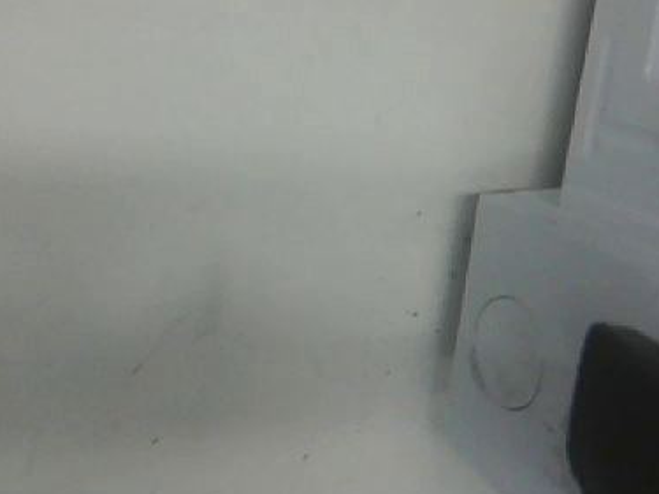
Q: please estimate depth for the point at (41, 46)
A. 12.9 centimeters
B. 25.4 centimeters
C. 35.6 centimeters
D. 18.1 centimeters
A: B
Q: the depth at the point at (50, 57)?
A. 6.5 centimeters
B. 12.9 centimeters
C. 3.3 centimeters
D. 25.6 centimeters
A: D
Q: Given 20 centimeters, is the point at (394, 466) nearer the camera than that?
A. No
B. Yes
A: A
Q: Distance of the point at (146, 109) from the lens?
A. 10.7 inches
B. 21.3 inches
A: A
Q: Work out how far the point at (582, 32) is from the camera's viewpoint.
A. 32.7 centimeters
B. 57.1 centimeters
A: A
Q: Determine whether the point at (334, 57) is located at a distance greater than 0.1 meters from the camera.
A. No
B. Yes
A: B
